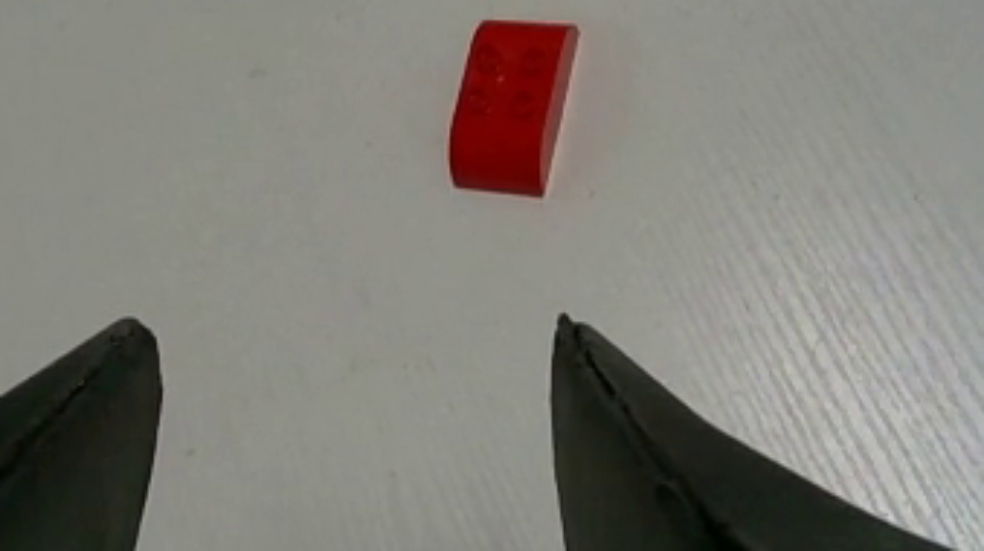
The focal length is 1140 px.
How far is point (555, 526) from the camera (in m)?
0.340
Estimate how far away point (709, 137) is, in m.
0.371
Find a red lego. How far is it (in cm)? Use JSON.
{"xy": [512, 91], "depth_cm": 37.7}
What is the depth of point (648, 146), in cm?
37.6
